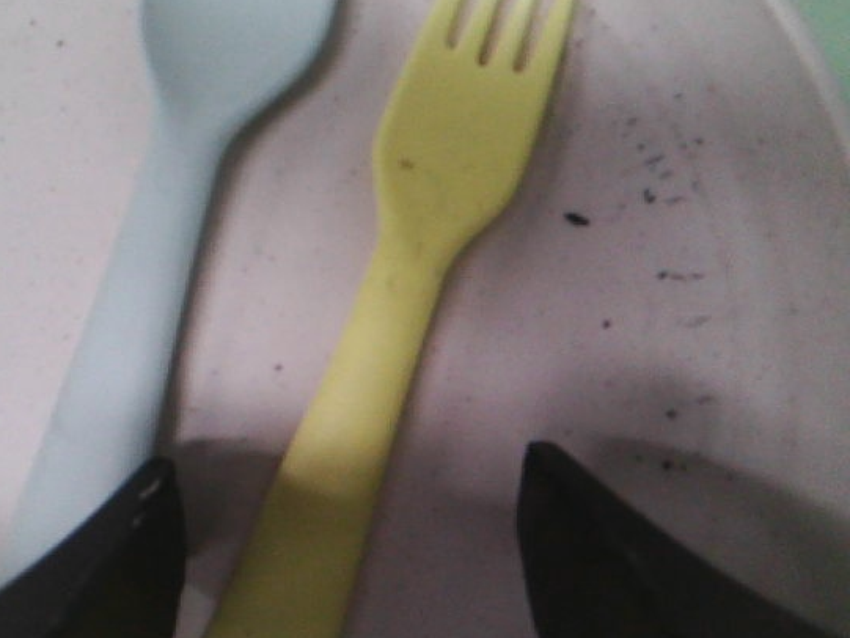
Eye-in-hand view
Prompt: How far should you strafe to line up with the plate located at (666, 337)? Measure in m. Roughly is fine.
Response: 0.05 m right.

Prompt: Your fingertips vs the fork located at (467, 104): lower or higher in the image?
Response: Lower.

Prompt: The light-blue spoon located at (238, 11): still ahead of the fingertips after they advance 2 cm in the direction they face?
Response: Yes.

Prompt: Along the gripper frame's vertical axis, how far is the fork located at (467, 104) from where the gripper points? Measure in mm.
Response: 56 mm up.

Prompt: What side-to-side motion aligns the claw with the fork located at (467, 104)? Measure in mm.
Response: 17 mm right.

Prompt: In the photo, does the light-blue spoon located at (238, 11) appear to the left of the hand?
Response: Yes.

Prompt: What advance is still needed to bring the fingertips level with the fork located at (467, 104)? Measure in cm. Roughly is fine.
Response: About 3 cm.

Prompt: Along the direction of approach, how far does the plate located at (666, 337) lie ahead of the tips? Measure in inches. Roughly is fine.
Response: About 1 in.

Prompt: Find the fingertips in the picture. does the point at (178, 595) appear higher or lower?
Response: Lower.

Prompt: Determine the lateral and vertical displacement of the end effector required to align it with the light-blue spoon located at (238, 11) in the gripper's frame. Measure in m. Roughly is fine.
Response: 0.02 m left, 0.07 m up.

